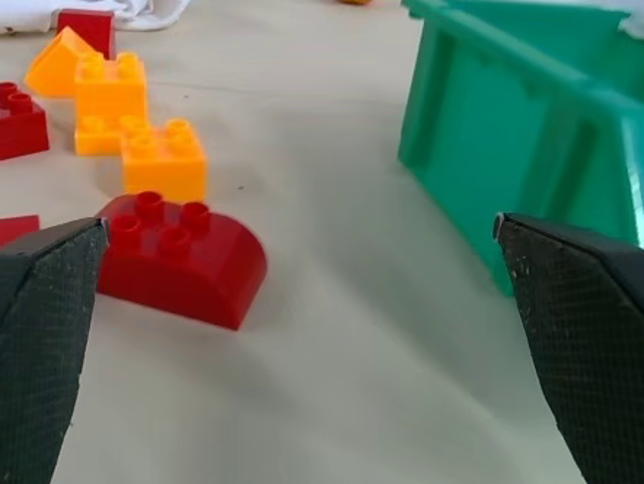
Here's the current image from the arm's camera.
How far back from the lens is the yellow brick at column 165, row 158 in cm? Answer in a sentence.
Answer:
That's 22.4cm.
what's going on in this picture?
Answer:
an open gripper is over a pale surface with red and yellow-orange toy bricks on the left and a green bin on the right.
How far away does the spot at column 252, row 301 sit from the point where this was shot in cm? Answer in a sentence.
Answer:
I'd estimate 19.7cm.
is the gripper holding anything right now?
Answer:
no, the gripper is open and there's nothing between its fingers.
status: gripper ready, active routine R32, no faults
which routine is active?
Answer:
routine R32
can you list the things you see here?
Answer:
there are red and yellow-orange toy bricks, a green plastic bin, some white cloth at the back and two dark gripper fingers.
How far is the spot at column 424, row 41 from where the picture was taken in cm? Answer in a sentence.
Answer:
That's 26.2cm.
